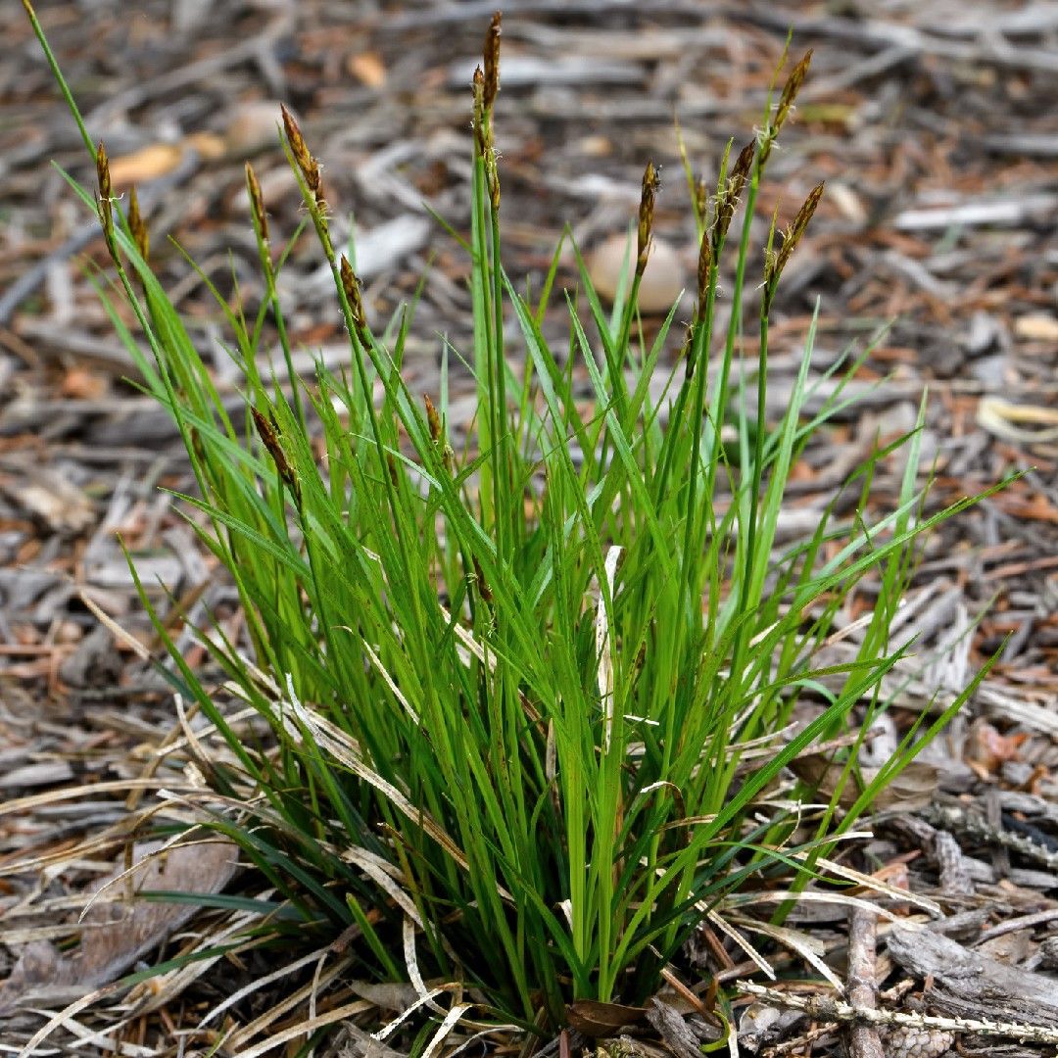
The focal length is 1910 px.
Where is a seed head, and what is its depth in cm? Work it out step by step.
Position in the image: (647, 216)
Edge pixels: (639, 274), (651, 162)
Apparent span = √((651 − 639)² + (274 − 162)²) = 113 px
Real span ≈ 1.6 cm
Depth = focal length × real span / apparent span = 1910 × 1.6 / 113 = 27.0 cm
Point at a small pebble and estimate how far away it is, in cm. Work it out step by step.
Position in the image: (653, 274)
Edge pixels: (589, 257), (684, 286)
Apparent span = √((684 − 589)² + (286 − 257)²) = 99 px
Real span ≈ 3.0 cm
Depth = focal length × real span / apparent span = 1910 × 3.0 / 99 = 57.9 cm
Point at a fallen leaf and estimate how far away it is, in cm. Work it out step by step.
Position in the image: (602, 1017)
Edge pixels: (566, 1016), (644, 1017)
Apparent span = √((644 − 566)² + (1017 − 1016)²) = 78 px
Real span ≈ 1.3 cm
Depth = focal length × real span / apparent span = 1910 × 1.3 / 78 = 31.8 cm
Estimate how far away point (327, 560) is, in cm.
30.7
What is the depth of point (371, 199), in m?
0.635
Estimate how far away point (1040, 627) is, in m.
0.426
